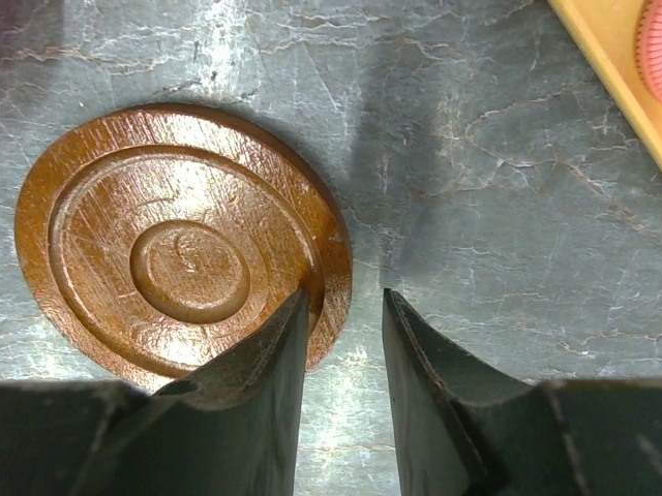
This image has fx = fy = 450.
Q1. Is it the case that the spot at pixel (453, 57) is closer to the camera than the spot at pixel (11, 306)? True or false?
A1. true

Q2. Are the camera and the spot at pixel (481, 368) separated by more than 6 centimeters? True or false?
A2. true

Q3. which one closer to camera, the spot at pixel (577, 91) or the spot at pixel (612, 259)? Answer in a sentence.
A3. For the spot at pixel (577, 91) versus the spot at pixel (612, 259), closer to the camera is the spot at pixel (577, 91).

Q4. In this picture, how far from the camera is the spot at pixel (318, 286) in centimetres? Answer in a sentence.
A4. The picture puts the spot at pixel (318, 286) at a depth of 15.2 centimeters.

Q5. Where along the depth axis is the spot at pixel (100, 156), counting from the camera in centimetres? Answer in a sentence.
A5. In this image, the depth of the spot at pixel (100, 156) is roughly 13.6 centimeters.

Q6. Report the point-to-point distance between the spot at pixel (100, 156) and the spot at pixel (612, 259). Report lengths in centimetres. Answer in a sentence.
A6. The estimated distance from the spot at pixel (612, 259) to the spot at pixel (100, 156) is 16.7 centimeters.

